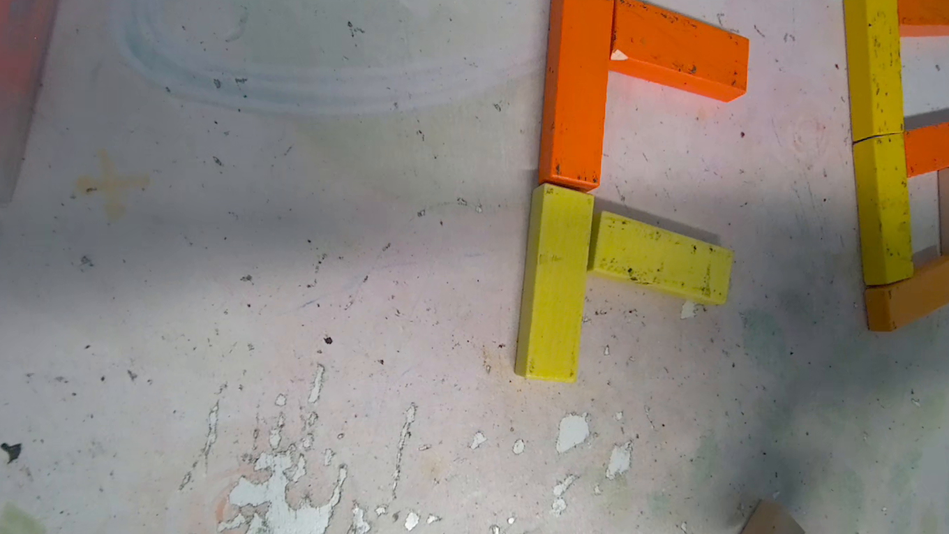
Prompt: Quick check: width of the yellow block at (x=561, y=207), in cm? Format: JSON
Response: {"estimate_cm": 3.2}

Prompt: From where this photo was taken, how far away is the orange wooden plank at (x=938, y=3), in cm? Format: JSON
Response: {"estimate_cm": 31.6}

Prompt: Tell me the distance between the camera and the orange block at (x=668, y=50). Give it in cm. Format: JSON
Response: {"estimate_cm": 24.8}

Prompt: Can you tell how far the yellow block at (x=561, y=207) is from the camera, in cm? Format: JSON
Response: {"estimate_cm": 23.1}

